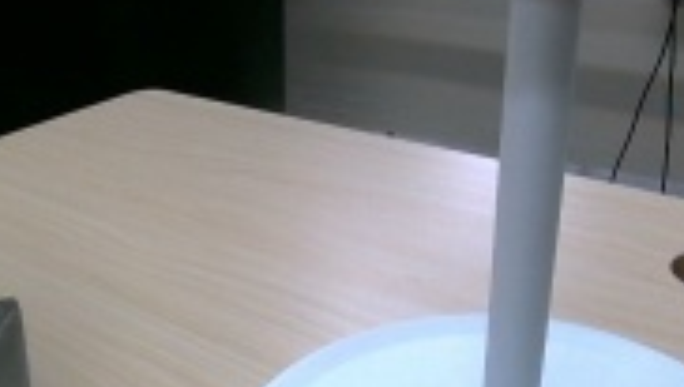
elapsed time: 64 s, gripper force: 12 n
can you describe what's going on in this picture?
it's a close view of a light wood-look tabletop with rounded corners. an upright grey-white pole stands over a pale round surface near the bottom, and the background is partly very dark with a grey area and a couple of thin black cables on the right.
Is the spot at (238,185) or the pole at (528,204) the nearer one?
the pole at (528,204)
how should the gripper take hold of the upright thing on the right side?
close the fingers around it from the side and keep it upright.
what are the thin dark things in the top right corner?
thin black cables or cords
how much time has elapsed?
64 seconds have elapsed.
